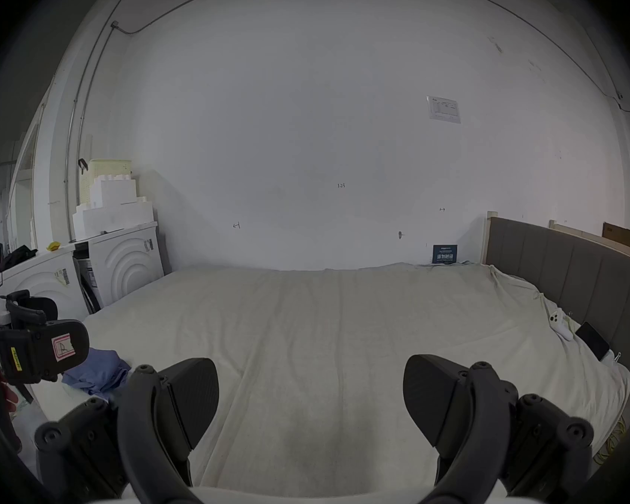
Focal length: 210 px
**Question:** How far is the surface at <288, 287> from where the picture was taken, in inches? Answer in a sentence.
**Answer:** The surface at <288, 287> lies at roughly 36.8 inches from the camera.

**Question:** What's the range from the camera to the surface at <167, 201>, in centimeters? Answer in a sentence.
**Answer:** Along the camera's viewing axis, the surface at <167, 201> is 127.5 centimeters out.

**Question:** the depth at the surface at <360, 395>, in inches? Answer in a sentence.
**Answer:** The z-distance from the camera to the surface at <360, 395> is 14.4 inches.

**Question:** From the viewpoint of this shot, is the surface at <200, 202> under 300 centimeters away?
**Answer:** yes

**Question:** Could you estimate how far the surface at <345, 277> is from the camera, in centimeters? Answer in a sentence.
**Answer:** The depth of the surface at <345, 277> is 103.0 centimeters.

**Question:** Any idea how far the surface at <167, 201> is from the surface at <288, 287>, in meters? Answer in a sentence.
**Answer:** Between the surface at <167, 201> and the surface at <288, 287>, the distance is 1.139 meters.

